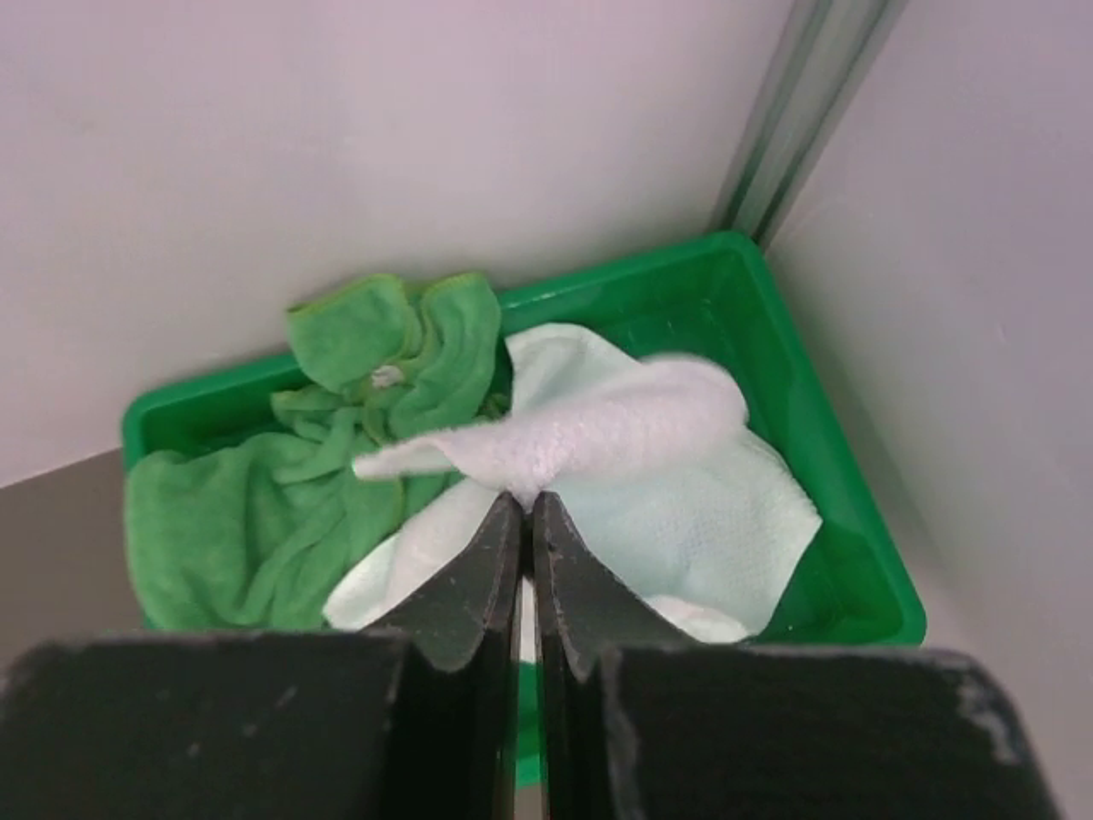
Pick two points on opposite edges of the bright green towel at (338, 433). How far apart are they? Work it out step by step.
True size: about 23.5 cm
Edge pixels: (152, 620), (487, 286)
Size in the image = sqrt((487 - 152)^2 + (620 - 286)^2) = 473 px
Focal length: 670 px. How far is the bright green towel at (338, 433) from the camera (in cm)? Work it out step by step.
Depth = focal length * true size / size in the image = 670 * 23.5 / 473 = 33.3 cm
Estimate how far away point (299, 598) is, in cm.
34.9
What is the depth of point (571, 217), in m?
0.367
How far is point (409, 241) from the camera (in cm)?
33.3
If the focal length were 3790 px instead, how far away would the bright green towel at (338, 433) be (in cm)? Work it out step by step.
Depth = focal length * true size / size in the image = 3790 * 23.5 / 473 = 188.3 cm
